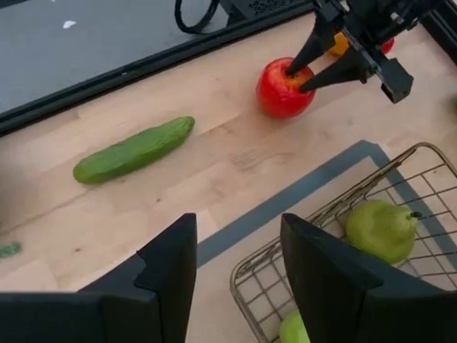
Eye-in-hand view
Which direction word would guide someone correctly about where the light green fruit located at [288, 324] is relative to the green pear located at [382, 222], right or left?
Left
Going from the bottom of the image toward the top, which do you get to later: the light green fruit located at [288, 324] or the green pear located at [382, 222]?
The green pear
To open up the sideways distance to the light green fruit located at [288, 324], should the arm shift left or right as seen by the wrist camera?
Left
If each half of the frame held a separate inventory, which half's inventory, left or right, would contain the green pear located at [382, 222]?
Right
